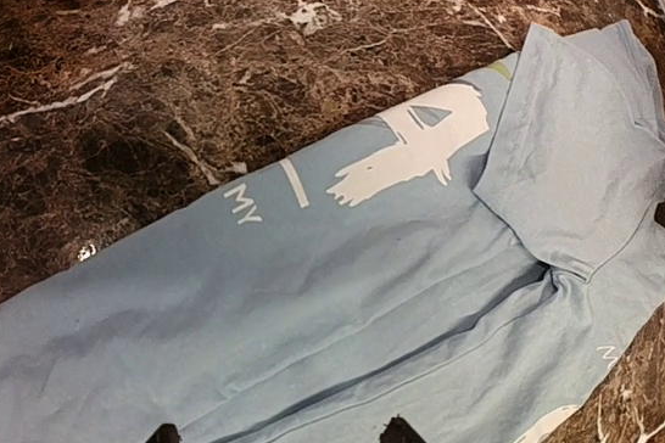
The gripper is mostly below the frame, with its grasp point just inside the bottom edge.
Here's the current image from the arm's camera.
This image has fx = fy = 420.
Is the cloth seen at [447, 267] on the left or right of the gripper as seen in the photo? Right
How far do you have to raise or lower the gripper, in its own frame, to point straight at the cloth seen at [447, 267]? 3.2 centimetres down
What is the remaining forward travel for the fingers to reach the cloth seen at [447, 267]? About 13.8 centimetres
